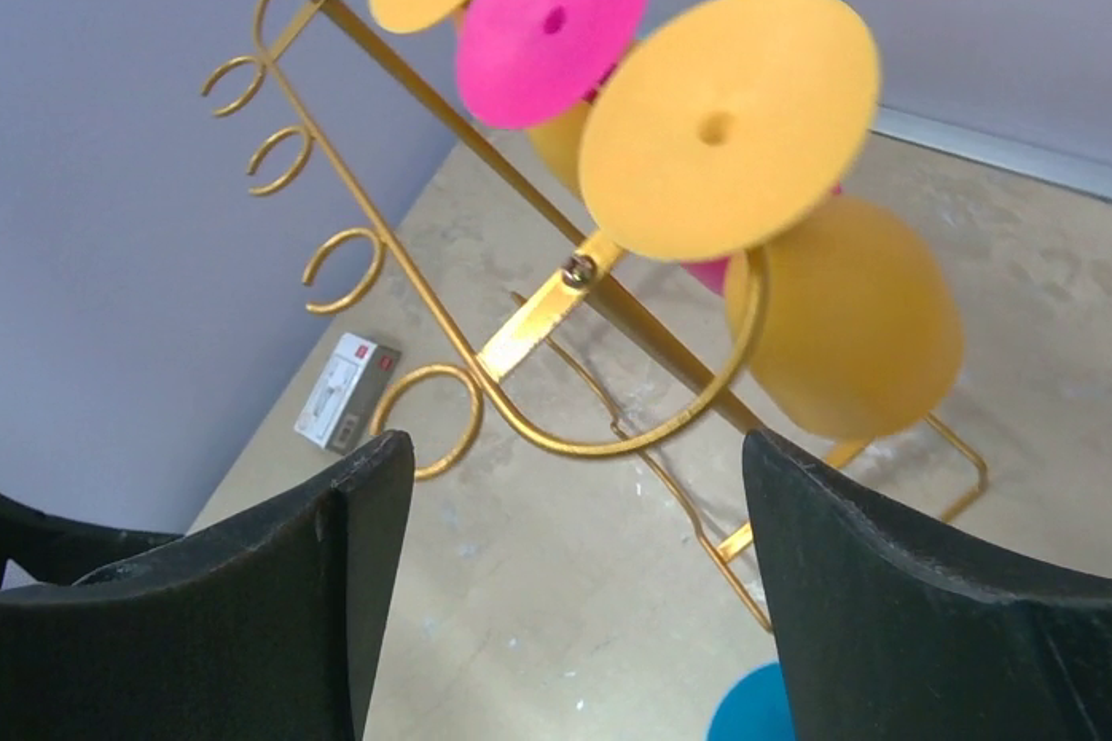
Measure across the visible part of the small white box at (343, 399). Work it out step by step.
Actual size ~ 10.8 cm
Edges: (320, 444), (373, 343)
Size in the image = sqrt((373 - 320)**2 + (444 - 343)**2) = 114 px
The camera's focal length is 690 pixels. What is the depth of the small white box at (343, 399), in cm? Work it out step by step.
Distance from the camera = focal length * actual size / size in the image = 690 * 10.8 / 114 = 65.4 cm
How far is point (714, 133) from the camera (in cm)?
16.5
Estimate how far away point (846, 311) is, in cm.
21.0
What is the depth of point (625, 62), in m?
0.181
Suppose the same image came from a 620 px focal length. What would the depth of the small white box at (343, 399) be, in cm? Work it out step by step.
Distance from the camera = focal length * actual size / size in the image = 620 * 10.8 / 114 = 58.7 cm
